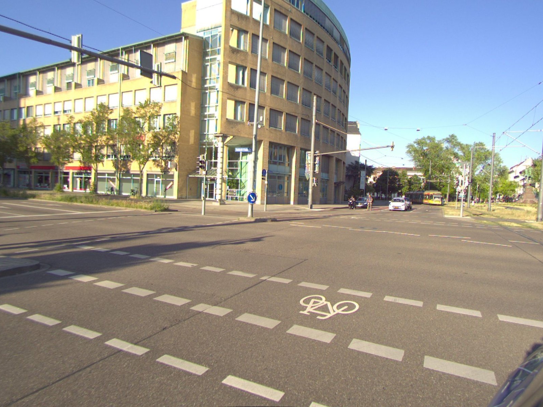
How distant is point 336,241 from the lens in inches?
410

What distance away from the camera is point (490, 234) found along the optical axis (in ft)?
46.1

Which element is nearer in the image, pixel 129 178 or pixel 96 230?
pixel 96 230

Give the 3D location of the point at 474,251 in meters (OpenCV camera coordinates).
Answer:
(5.66, 1.28, 9.67)

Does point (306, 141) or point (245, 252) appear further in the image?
point (306, 141)

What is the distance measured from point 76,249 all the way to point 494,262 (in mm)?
9953

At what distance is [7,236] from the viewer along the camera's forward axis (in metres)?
9.71

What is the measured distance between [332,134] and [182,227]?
39283mm

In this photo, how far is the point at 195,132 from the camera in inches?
1713

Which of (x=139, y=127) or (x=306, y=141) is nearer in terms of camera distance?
(x=139, y=127)

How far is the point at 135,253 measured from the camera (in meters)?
7.64

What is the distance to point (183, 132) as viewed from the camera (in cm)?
4144

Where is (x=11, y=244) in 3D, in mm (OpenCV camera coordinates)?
(-6761, 1020, 8486)

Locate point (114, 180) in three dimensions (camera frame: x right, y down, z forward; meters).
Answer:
(-24.75, -3.47, 52.05)

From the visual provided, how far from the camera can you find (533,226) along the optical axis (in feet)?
65.5

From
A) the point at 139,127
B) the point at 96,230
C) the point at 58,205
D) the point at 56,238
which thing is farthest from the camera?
the point at 139,127

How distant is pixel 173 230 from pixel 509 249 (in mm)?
10658

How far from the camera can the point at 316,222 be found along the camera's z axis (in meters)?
16.7

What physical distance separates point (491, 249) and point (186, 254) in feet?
28.3

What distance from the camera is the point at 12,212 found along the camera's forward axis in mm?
16777

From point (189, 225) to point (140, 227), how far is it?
201 centimetres

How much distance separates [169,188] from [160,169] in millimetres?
2643

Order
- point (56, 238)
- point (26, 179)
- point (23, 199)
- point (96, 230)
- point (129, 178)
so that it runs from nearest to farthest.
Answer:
point (56, 238) < point (96, 230) < point (23, 199) < point (129, 178) < point (26, 179)
